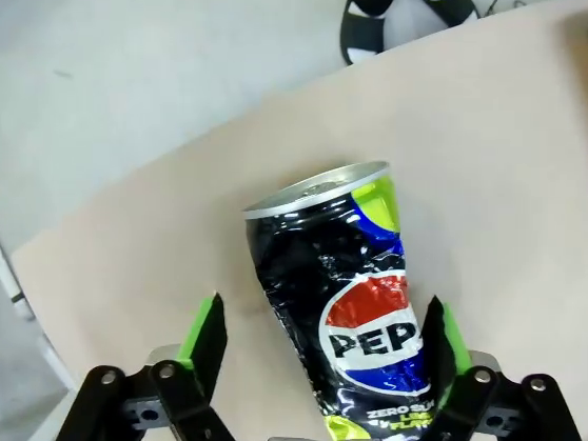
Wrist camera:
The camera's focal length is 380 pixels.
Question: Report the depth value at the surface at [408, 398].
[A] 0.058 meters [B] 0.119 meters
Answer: B

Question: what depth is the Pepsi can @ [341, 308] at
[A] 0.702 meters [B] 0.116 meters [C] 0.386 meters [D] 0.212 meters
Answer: B

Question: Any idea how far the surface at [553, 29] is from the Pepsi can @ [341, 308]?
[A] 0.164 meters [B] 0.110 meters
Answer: A

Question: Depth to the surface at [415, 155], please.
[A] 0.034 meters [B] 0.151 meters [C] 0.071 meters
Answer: B

